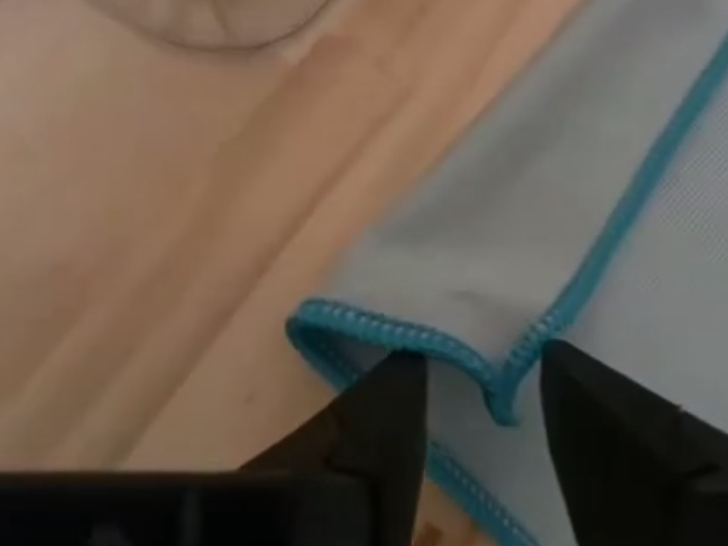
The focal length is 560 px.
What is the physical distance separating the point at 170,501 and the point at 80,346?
0.101 m

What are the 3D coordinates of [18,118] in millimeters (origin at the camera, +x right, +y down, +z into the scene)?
(-75, -34, 135)

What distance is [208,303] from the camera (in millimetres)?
127

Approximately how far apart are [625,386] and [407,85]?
0.298 feet

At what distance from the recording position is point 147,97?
0.136 meters

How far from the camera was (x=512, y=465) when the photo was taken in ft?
0.385

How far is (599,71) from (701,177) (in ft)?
0.126

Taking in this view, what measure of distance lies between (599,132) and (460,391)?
0.240 ft

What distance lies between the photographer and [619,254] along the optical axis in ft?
0.420

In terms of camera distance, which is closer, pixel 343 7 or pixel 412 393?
pixel 412 393

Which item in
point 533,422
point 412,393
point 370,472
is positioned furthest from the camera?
point 533,422

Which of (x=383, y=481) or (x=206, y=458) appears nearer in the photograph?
(x=383, y=481)

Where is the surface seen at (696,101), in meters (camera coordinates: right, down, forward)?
(0.089, -0.046, 0.139)

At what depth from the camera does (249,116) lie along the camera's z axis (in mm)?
135

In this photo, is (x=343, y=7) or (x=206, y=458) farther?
(x=343, y=7)

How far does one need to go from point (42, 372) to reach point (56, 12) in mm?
82

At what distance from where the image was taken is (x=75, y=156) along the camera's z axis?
133 millimetres

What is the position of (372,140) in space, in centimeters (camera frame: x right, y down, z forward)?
(0.3, -3.2, 13.5)

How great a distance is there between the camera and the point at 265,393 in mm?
122

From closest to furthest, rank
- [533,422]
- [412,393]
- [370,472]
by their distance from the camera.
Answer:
[370,472], [412,393], [533,422]

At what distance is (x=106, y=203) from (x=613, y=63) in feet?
0.419

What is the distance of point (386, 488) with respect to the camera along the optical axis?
69 millimetres

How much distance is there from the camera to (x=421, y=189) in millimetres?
131
